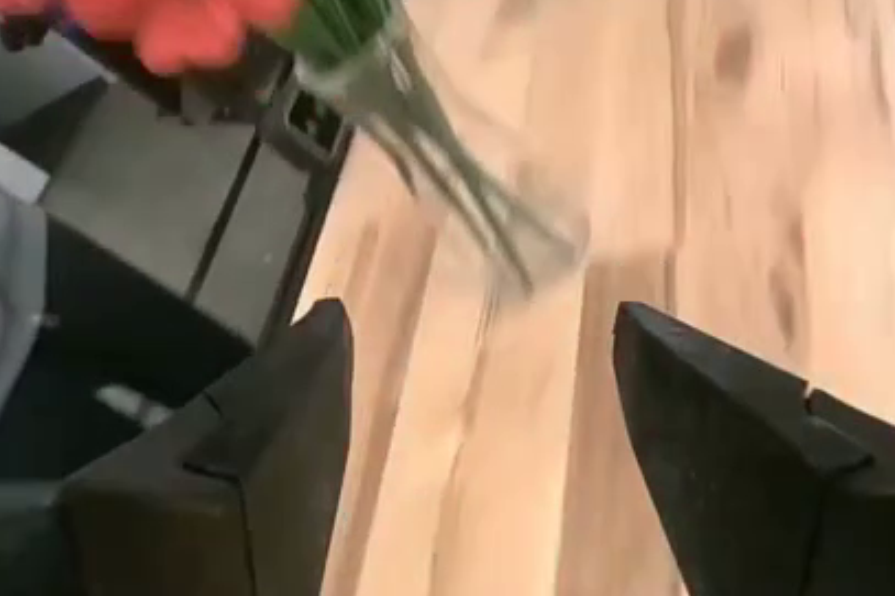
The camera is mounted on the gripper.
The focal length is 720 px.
Is the spray vase at [436, 139] less than 350 millimeters away from the gripper tips or not? True or false? Answer: True
